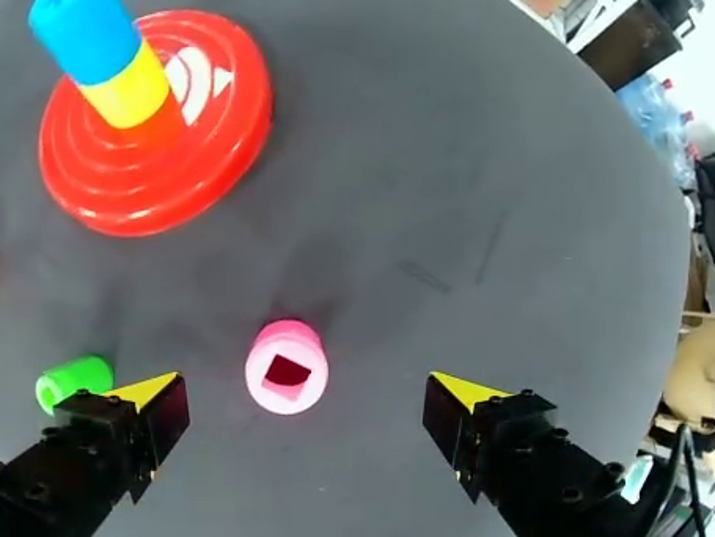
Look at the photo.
[request] How far back from the lens is the spot at (491, 431) (cm)?
[reply] ~7.2 centimetres
[request] How far back from the lens is the spot at (84, 171) (cm)?
[reply] ~14.2 centimetres
[request] How far back from the lens is the spot at (85, 80) (cm)?
[reply] ~10.0 centimetres
[request] How far back from the lens is the spot at (112, 431) (cm)?
[reply] ~5.5 centimetres
[request] How far back from the lens is the spot at (275, 445) (cm)?
[reply] ~17.5 centimetres
[request] How far back from the lens is the spot at (530, 336) (cm)?
[reply] ~20.9 centimetres
[request] Distance of the spot at (508, 173) from the lens (cm)?
[reply] ~21.8 centimetres
